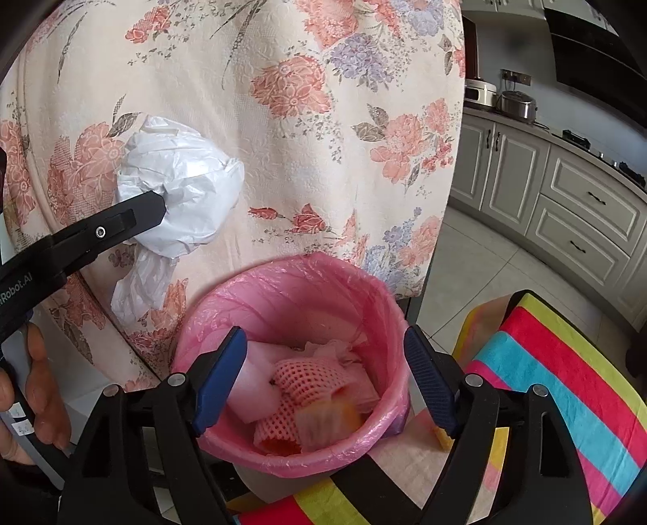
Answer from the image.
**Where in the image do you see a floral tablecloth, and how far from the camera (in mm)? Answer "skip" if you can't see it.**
x=283, y=121, 212 mm

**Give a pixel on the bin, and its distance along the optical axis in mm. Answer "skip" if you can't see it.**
x=283, y=291, 336 mm

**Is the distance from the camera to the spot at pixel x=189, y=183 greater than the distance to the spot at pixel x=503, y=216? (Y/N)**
N.

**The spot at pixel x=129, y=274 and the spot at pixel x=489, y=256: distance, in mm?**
Around 1631 mm.

